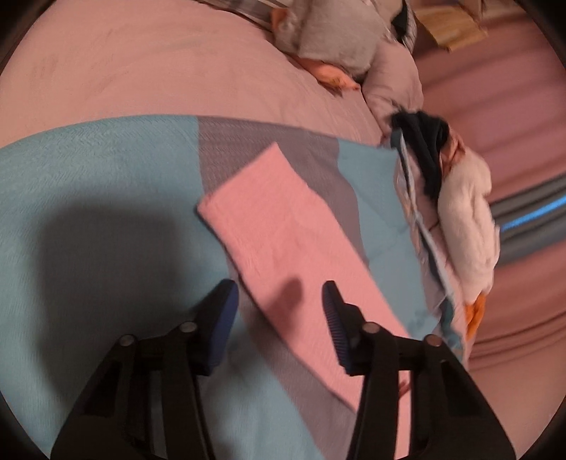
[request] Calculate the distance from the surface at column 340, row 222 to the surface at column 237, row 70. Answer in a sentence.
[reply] As the crow flies, the surface at column 340, row 222 to the surface at column 237, row 70 is 20.0cm.
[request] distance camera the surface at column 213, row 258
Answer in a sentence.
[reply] From the lens, the surface at column 213, row 258 is about 11.9cm away.
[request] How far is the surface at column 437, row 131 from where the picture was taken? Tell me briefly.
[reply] The depth of the surface at column 437, row 131 is 43.0cm.
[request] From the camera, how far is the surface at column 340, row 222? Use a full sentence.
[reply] The camera's distance to the surface at column 340, row 222 comes out to 21.5cm.
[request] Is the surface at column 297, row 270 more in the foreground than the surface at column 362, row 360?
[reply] no
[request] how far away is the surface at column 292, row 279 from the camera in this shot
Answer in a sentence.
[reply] The picture puts the surface at column 292, row 279 at a depth of 15.1cm.
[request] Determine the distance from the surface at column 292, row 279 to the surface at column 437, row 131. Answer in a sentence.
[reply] The segment joining the surface at column 292, row 279 and the surface at column 437, row 131 has a length of 58.2cm.
